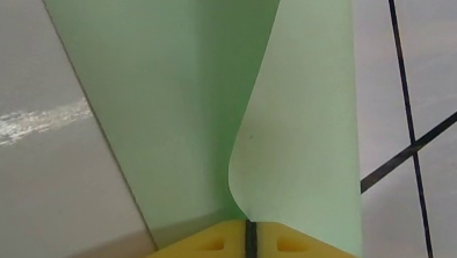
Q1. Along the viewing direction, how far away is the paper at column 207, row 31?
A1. 9.7 centimeters

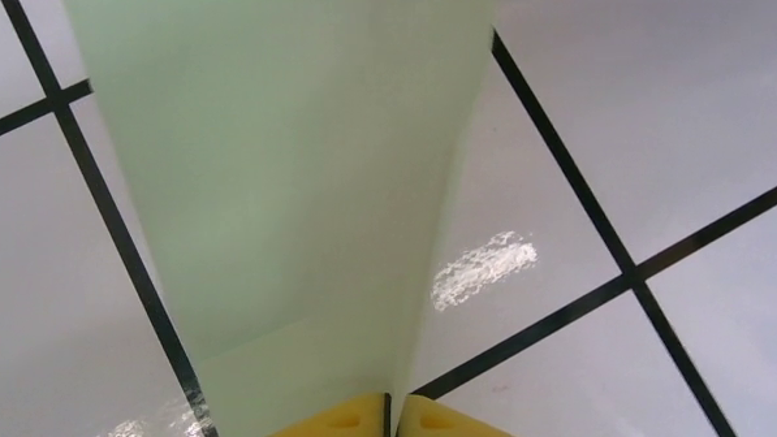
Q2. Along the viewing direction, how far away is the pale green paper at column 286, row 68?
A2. 12.4 centimeters

